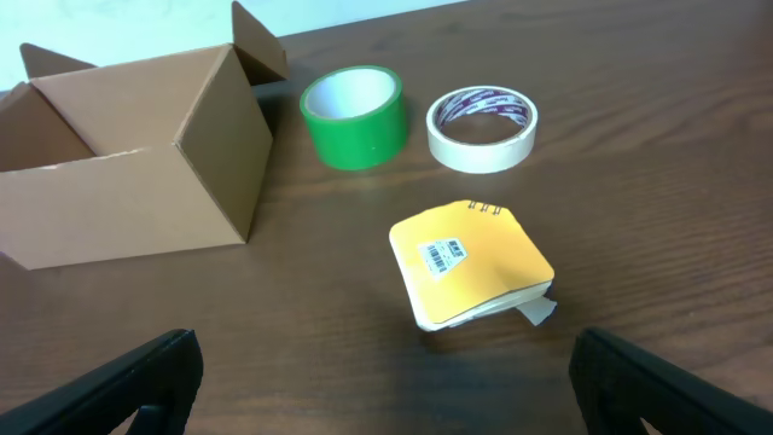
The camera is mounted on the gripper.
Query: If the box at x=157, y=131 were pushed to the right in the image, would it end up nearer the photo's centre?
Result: yes
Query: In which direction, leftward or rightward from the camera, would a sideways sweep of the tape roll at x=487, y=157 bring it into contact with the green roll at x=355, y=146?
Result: leftward
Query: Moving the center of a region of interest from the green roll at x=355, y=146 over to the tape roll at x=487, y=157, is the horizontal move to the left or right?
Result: right
